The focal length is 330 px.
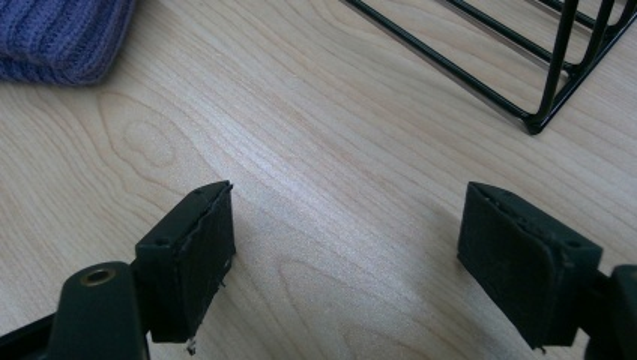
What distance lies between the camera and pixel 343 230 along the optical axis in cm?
11.0

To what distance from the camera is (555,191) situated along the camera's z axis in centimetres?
11.6

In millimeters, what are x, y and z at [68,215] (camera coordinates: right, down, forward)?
(-85, 12, 110)

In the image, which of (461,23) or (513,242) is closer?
(513,242)

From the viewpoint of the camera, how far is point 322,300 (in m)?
0.102

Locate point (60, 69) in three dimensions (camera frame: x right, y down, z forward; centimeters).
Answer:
(-9.3, -4.0, 11.7)

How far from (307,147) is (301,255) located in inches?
1.56

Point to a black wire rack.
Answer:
(535, 125)

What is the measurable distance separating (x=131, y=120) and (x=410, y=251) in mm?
114

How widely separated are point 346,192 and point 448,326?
5.3cm

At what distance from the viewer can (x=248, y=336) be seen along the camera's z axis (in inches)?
3.83

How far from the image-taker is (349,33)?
0.469ft

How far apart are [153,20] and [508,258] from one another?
163 millimetres

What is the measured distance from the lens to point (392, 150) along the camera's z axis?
0.121 meters

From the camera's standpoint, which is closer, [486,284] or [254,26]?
[486,284]

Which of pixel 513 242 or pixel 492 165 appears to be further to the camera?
pixel 492 165

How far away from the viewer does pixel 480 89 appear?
0.130 metres

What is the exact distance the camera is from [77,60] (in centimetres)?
11.7
